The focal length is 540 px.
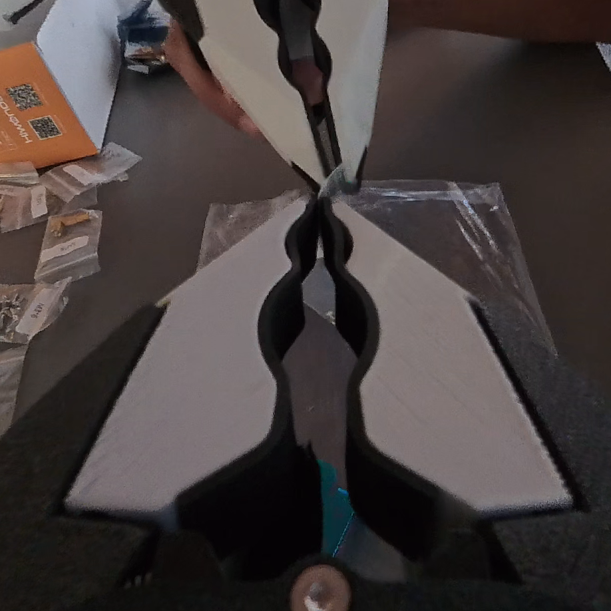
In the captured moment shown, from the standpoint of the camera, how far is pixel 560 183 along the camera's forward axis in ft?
0.934

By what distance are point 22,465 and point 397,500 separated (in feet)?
0.158

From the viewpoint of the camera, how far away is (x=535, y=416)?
0.247 feet

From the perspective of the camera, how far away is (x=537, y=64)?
351 millimetres

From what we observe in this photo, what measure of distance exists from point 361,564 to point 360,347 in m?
0.127

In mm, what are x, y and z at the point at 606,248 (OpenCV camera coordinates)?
(147, -30, 255)

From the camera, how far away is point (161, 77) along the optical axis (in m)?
0.446

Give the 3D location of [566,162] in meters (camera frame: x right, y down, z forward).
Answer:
(0.149, -0.083, 0.293)

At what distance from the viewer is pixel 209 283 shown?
10.1 centimetres

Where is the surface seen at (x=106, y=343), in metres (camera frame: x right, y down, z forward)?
(-0.032, 0.005, 0.089)

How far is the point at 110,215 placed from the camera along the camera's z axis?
0.345 m

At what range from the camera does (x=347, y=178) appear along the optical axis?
15.3 cm

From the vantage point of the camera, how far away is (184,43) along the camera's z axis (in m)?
0.214

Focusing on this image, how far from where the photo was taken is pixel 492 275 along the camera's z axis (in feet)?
0.848
